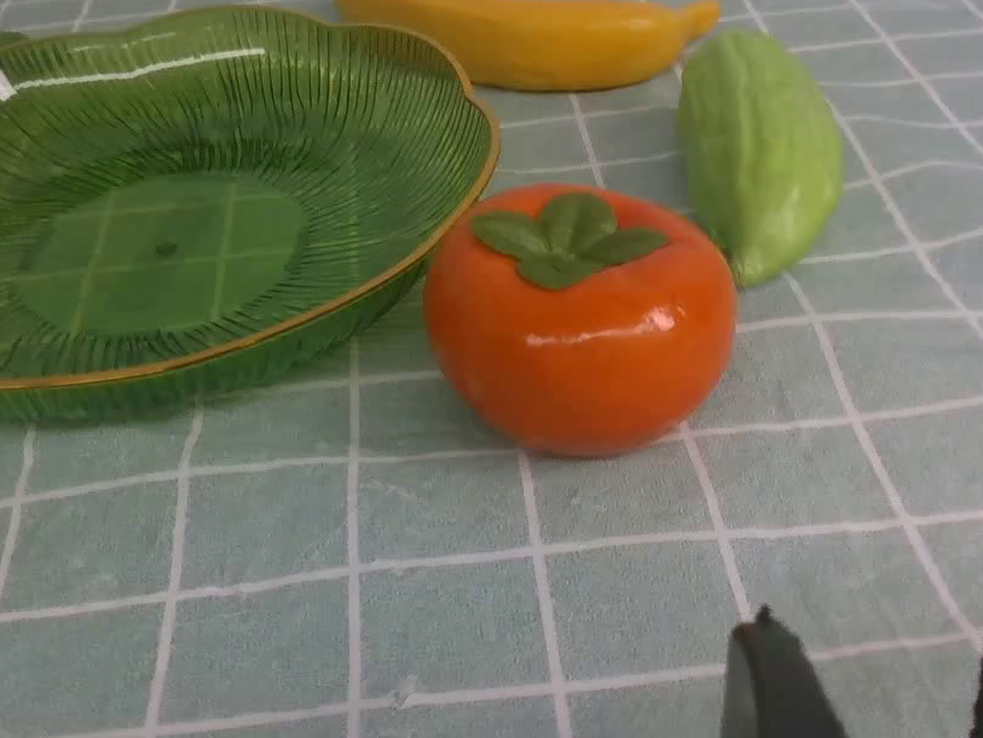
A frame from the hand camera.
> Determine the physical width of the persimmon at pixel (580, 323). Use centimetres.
8.4 cm.
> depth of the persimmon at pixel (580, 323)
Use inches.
10.8 in.
